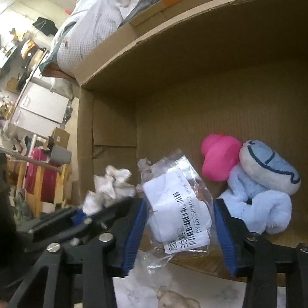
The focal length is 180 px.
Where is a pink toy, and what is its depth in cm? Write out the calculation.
Location: (219, 160)
Opposite edges: (215, 181), (223, 135)
Apparent size = √((223 − 215)² + (181 − 135)²) = 47 px
Real size ≈ 4.6 cm
Depth = focal length × real size ÷ apparent size = 180 × 4.6 ÷ 47 = 17.6 cm
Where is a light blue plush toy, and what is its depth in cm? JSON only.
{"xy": [260, 204], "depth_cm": 12.2}
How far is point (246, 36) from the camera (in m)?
0.119
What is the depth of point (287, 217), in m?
0.113
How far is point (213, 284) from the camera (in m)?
0.175
